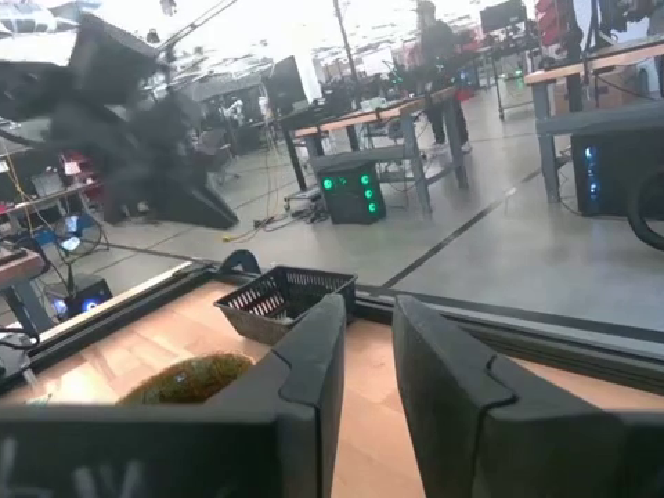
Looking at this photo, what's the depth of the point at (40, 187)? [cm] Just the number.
360

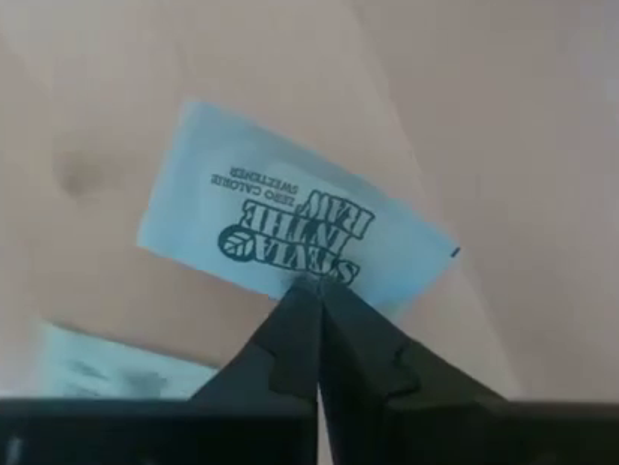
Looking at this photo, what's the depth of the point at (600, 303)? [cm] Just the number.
12

